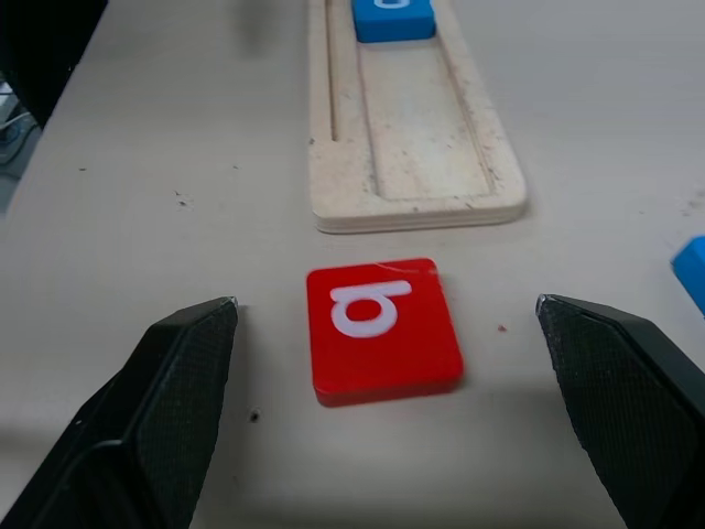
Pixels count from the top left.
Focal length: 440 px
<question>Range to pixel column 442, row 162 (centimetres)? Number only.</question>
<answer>13.1</answer>
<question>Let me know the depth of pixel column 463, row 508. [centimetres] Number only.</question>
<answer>7.8</answer>
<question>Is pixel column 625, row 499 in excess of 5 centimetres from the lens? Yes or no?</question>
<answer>yes</answer>
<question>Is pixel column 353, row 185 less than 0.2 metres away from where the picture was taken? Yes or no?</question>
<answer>yes</answer>
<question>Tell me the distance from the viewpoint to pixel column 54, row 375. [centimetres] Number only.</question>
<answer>9.7</answer>
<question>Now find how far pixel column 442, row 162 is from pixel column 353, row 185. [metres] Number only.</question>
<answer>0.030</answer>
